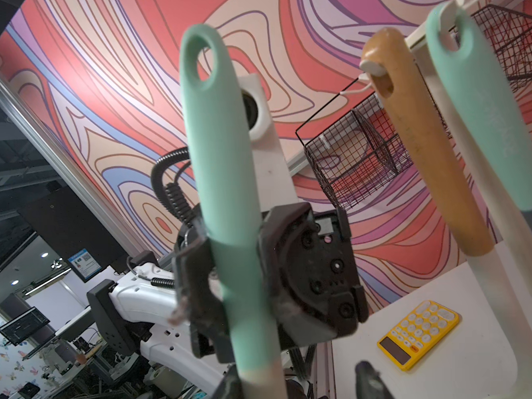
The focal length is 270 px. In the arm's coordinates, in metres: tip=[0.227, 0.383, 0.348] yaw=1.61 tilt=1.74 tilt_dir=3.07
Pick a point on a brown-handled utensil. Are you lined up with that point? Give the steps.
Brown-handled utensil: at (425, 151)
Spot straight below the gripper: (300, 376)
Error right in the image ≈ 0.093 m
Error up in the image ≈ 0.063 m
Image right, in the arm's axes = (cos(yaw), sin(yaw)) = (cos(1.61), sin(1.61)) = (-0.039, 0.999)
Image up, in the arm's axes = (-sin(yaw), cos(yaw)) = (-0.999, -0.039)
Move = error right · image right + error up · image up = 0.093 · (-0.039, 0.999) + 0.063 · (-0.999, -0.039) = (-0.067, 0.090) m
Target = tip + move = (0.227, 0.383) + (-0.067, 0.090) = (0.160, 0.473) m
Length of the move = √((-0.067)² + 0.090²) = 0.112 m
Lined up (within 0.02 m)? 0.112 ≥ 0.02, so no
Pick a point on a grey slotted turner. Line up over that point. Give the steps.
Grey slotted turner: at (488, 122)
Spot straight below the gripper: (300, 376)
Error right in the image ≈ 0.116 m
Error up in the image ≈ 0.049 m
Image right, in the arm's axes = (cos(yaw), sin(yaw)) = (cos(1.61), sin(1.61)) = (-0.039, 0.999)
Image up, in the arm's axes = (-sin(yaw), cos(yaw)) = (-0.999, -0.039)
Move = error right · image right + error up · image up = 0.116 · (-0.039, 0.999) + 0.049 · (-0.999, -0.039) = (-0.053, 0.114) m
Target = tip + move = (0.227, 0.383) + (-0.053, 0.114) = (0.174, 0.497) m
Length of the move = √((-0.053)² + 0.114²) = 0.126 m
Lined up already (within 0.02 m)? 0.126 ≥ 0.02, so no
